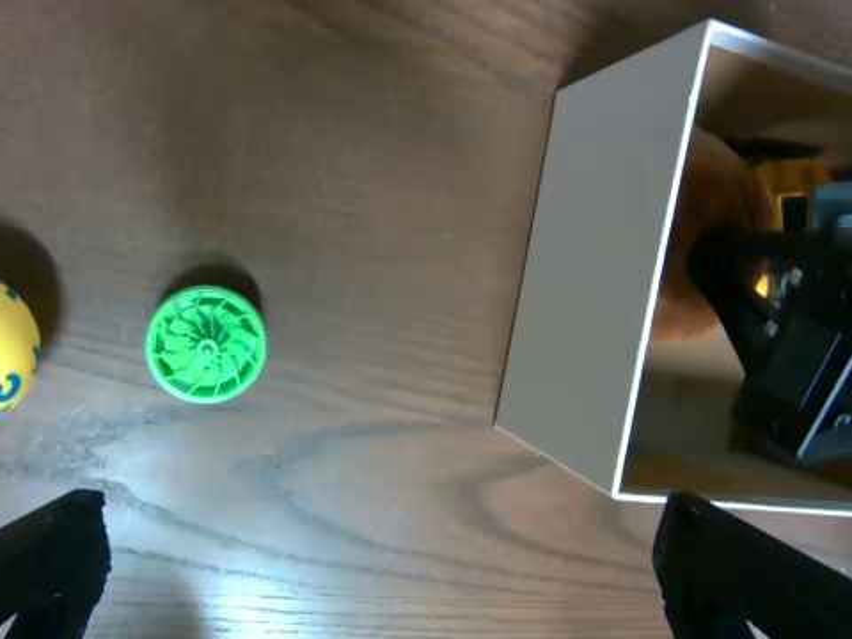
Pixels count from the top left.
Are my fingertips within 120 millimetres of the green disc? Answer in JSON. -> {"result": false}
